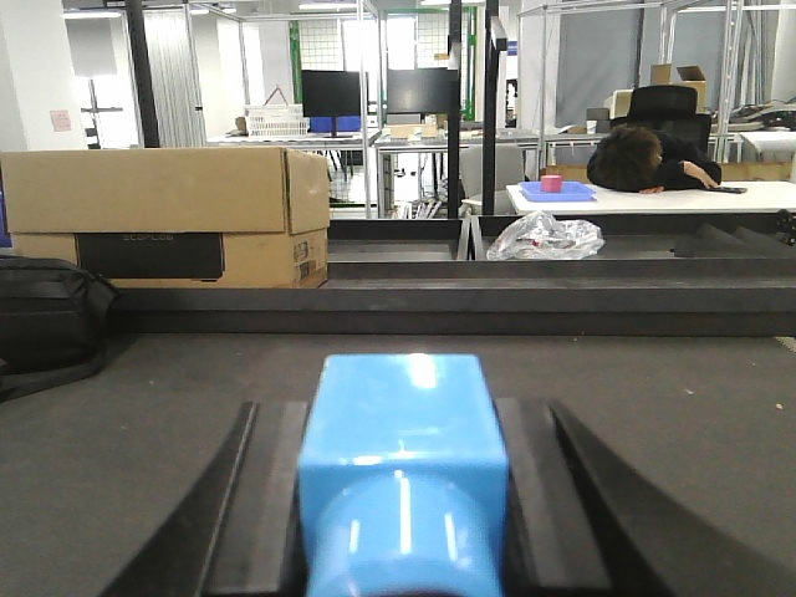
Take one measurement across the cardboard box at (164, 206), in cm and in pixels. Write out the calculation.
Real span ≈ 21.4 cm
Endpoints: (164, 149), (164, 286)
Span in pixels = 286 − 149 = 137 px
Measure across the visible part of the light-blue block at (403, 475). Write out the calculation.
Real span ≈ 2.8 cm
Endpoints: (299, 475), (508, 475)
Span in pixels = 508 − 299 = 209 px
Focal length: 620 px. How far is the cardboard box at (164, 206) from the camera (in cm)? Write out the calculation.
Distance from the camera = focal length × real span ÷ span in pixels = 620 × 21.4 ÷ 137 = 96.8 cm
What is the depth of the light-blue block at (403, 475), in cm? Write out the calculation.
Distance from the camera = focal length × real span ÷ span in pixels = 620 × 2.8 ÷ 209 = 8.3 cm
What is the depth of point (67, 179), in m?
0.957
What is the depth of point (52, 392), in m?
0.813
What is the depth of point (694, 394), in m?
0.745
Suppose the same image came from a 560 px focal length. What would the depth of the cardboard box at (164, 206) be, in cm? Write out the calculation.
Distance from the camera = focal length × real span ÷ span in pixels = 560 × 21.4 ÷ 137 = 87.5 cm
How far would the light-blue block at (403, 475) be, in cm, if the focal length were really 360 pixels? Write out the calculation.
Distance from the camera = focal length × real span ÷ span in pixels = 360 × 2.8 ÷ 209 = 4.8 cm
